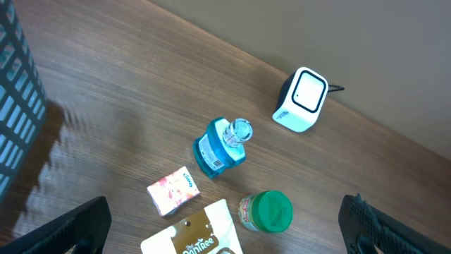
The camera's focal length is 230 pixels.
From the image, the width of the jar at (265,212) is estimated at 6.1 cm.
The maximum extent of the jar at (265,212) is roughly 9.6 cm.
A straight line from the jar at (265,212) to the blue mouthwash bottle at (220,154) would be 12.1 cm long.
The z-distance from the camera to the blue mouthwash bottle at (220,154) is 33.7 cm.
